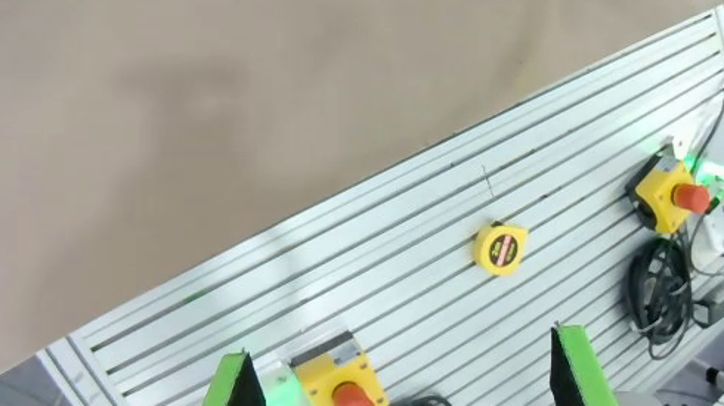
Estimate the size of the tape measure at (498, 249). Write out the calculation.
True size ≈ 5.8 cm
Opposite edges: (493, 274), (504, 225)
Apparent size = √((504 - 493)² + (274 - 225)²) = 50 px
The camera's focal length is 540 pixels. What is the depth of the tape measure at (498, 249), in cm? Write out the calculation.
Depth = focal length · true size / apparent size = 540 · 5.8 / 50 = 62.6 cm
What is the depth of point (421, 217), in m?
0.587
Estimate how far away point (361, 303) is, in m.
0.580
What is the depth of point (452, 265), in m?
0.614
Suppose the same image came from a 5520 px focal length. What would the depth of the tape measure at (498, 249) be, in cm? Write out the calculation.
Depth = focal length · true size / apparent size = 5520 · 5.8 / 50 = 640.3 cm
